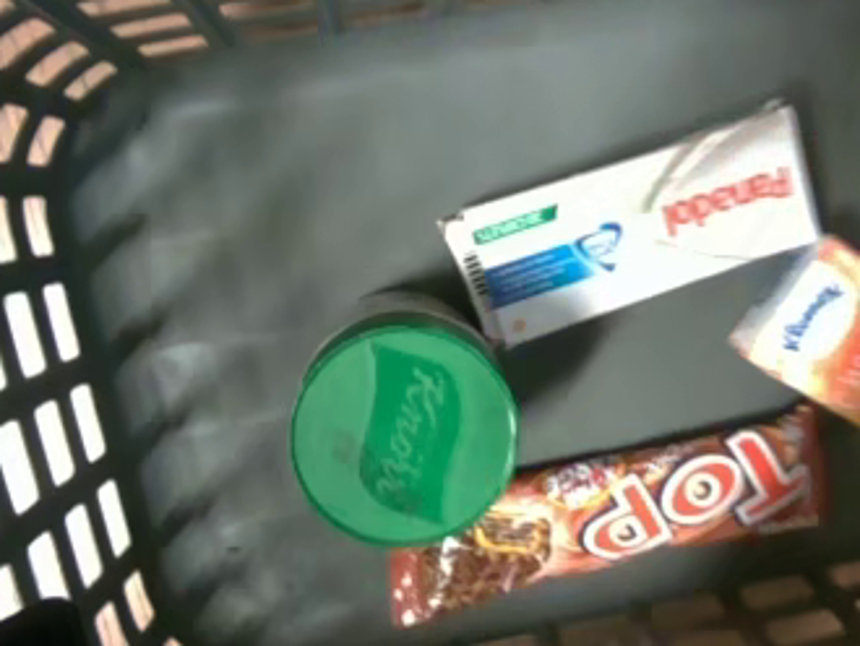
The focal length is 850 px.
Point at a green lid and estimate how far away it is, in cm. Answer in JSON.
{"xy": [407, 415], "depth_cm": 20.7}
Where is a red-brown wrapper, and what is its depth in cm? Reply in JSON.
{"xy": [720, 488], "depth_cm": 32.2}
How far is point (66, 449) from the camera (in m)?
0.271
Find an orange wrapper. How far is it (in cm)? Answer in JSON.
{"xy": [845, 337], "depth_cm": 30.8}
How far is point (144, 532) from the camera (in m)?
0.311
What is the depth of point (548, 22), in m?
0.303
